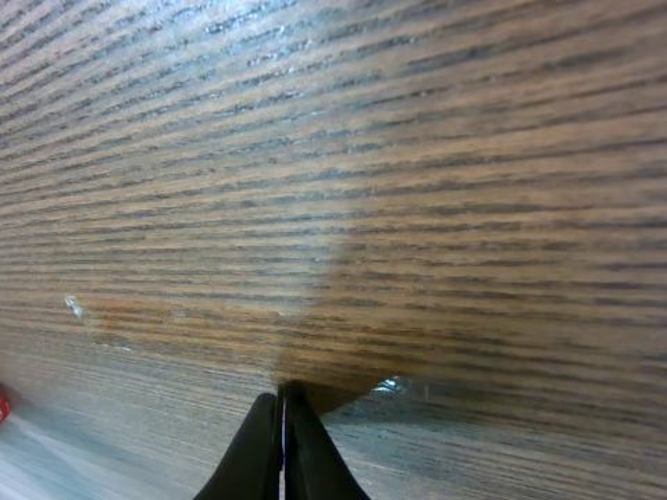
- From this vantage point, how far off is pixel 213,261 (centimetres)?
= 7.8
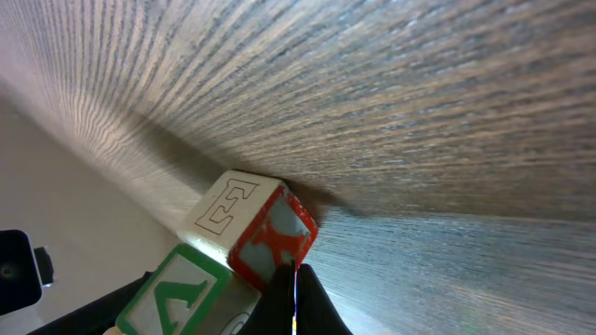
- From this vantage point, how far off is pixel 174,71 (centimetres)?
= 8.0
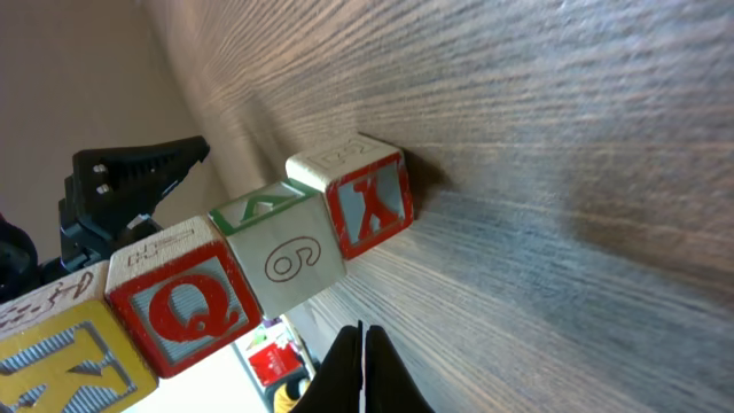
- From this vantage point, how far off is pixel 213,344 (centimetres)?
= 10.2
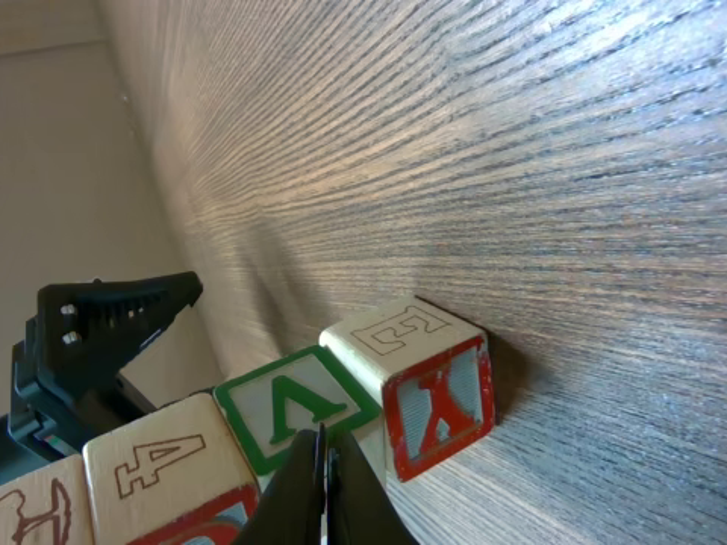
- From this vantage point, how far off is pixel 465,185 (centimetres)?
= 10.6
